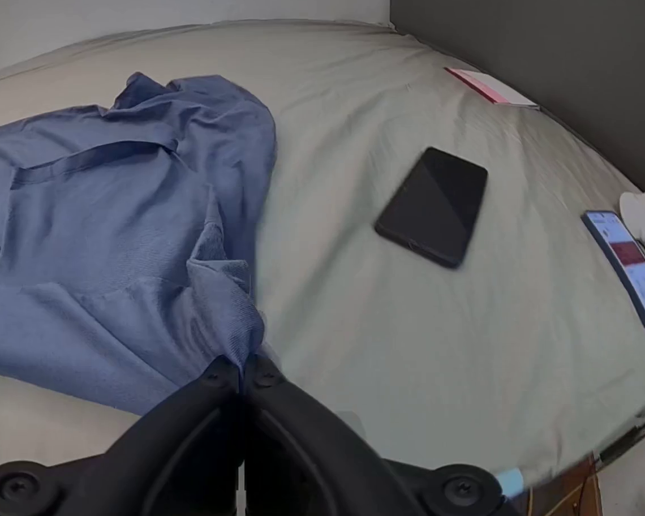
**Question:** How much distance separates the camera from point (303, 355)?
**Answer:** Around 182mm.

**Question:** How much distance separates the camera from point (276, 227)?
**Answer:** Around 246mm.

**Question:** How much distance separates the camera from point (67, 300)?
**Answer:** Around 154mm.

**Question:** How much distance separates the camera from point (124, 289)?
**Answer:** Around 173mm.

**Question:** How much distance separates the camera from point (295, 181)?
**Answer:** Around 286mm.

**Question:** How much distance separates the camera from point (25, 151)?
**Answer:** Around 271mm.

